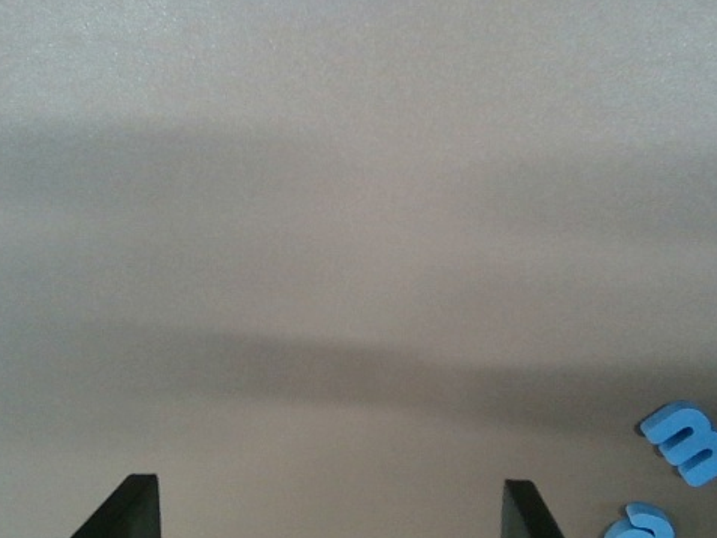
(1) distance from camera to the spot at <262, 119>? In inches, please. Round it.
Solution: 9
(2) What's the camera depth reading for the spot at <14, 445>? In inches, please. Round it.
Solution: 11
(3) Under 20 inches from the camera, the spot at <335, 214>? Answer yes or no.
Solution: yes
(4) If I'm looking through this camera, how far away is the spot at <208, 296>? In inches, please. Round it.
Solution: 10
